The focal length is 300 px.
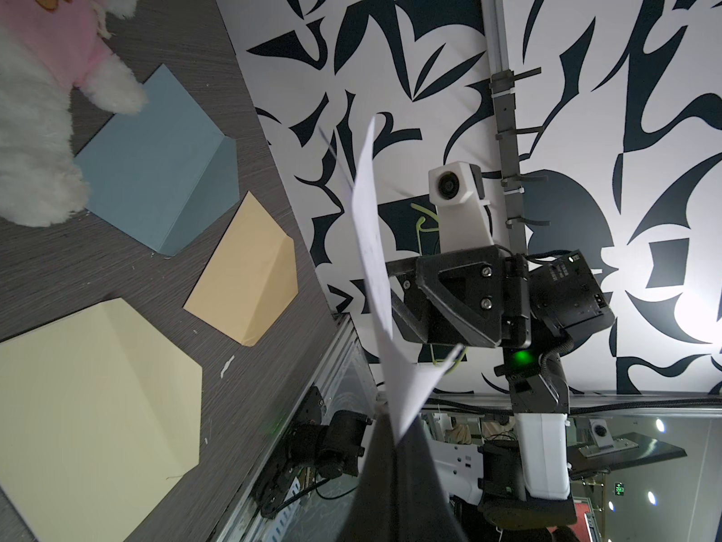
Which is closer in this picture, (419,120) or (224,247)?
(224,247)

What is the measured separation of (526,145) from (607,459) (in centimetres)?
61.4

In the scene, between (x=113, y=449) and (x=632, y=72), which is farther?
(x=632, y=72)

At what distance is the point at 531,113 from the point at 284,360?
60.6cm

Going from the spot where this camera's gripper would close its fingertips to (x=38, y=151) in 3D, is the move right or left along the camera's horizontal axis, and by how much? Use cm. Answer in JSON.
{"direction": "left", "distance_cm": 25.2}

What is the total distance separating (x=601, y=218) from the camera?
51.2 cm

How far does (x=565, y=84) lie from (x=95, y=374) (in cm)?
71.9

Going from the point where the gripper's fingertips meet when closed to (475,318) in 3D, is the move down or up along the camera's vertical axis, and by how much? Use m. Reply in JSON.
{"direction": "up", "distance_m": 0.021}

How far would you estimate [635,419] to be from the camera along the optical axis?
2.078 feet

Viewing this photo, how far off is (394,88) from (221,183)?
1.108 feet

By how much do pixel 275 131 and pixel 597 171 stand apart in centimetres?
63.0

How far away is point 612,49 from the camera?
412 mm

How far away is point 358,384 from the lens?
830mm

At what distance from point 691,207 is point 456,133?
16.57 inches

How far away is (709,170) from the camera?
0.428 m

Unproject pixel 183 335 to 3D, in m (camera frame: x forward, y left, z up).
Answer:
(0.424, 0.227, -0.077)

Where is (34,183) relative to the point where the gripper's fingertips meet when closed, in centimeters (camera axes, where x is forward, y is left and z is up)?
(15.4, 25.1, 10.9)

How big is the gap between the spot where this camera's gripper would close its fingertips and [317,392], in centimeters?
59.1

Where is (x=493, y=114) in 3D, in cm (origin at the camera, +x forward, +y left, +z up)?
(50.5, -23.6, 25.9)

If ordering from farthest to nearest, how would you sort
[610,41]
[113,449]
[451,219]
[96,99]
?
[610,41], [113,449], [96,99], [451,219]

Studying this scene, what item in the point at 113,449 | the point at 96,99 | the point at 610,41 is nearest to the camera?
the point at 96,99

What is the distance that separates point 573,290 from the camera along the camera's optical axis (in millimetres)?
241

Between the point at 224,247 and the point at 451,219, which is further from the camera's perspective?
the point at 224,247

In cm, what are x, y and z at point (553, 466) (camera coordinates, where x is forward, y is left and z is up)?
(35.9, -24.1, -22.7)

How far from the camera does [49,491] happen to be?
0.303 meters

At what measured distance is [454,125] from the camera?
1.751 feet

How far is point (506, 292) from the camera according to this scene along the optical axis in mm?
193
